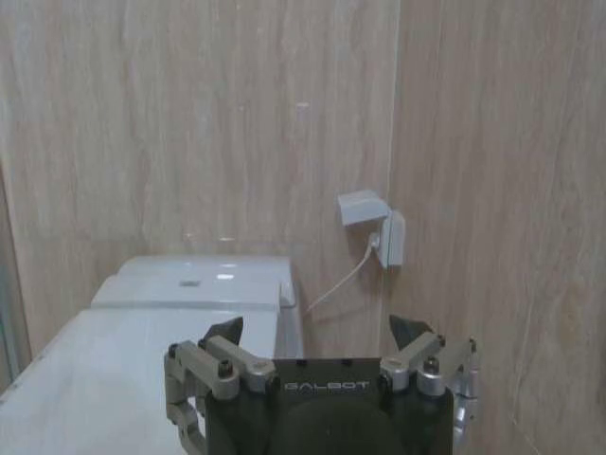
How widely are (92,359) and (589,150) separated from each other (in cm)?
70.4

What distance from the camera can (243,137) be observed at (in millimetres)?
836

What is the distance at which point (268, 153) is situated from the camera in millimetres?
845

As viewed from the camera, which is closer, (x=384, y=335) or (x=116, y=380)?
(x=116, y=380)

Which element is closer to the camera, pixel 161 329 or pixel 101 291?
pixel 161 329

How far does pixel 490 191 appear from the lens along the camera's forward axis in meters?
0.436

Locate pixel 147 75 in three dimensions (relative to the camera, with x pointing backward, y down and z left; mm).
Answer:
(-806, -309, 416)

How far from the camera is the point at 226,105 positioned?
0.820m

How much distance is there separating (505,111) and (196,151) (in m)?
0.710

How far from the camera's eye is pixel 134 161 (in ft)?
2.761

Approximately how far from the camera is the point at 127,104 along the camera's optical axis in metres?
0.817

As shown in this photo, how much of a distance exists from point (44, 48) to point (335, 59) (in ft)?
2.487

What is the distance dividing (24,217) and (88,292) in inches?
9.01

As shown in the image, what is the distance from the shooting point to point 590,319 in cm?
29.2

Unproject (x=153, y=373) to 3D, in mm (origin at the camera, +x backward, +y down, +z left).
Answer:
(-499, 171, 247)

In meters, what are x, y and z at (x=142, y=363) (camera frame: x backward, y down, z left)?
(-0.511, 0.163, 0.272)

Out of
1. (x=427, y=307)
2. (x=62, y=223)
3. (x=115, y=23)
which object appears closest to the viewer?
(x=427, y=307)

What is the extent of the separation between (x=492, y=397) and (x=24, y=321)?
1217mm

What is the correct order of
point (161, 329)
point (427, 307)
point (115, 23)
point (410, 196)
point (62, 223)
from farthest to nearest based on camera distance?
point (62, 223) → point (115, 23) → point (410, 196) → point (427, 307) → point (161, 329)

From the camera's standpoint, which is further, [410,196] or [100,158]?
[100,158]

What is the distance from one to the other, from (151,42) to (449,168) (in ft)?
2.473

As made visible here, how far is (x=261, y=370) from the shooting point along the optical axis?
0.132 metres

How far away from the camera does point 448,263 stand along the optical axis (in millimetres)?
541
